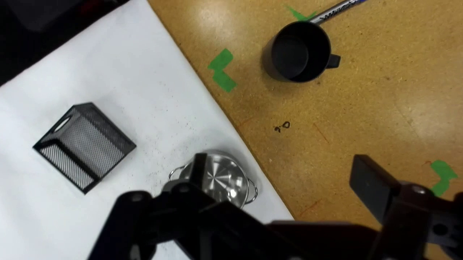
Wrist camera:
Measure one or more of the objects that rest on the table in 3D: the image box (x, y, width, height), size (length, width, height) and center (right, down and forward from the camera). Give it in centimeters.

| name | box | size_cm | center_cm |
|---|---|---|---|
| black mug | [262, 21, 79, 61] | [9.5, 8.7, 11.1] | [9.6, -11.5, 42.0] |
| black mesh basket | [33, 103, 103, 91] | [11.9, 11.6, 5.5] | [-25.1, 2.7, 45.7] |

